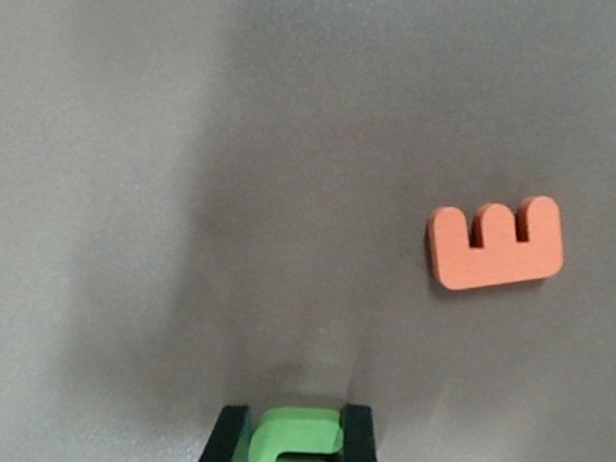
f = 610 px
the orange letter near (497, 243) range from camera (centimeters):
15
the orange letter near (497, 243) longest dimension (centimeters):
3
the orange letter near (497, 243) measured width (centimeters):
2
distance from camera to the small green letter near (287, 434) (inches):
6
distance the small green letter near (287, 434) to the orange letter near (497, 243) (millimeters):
71
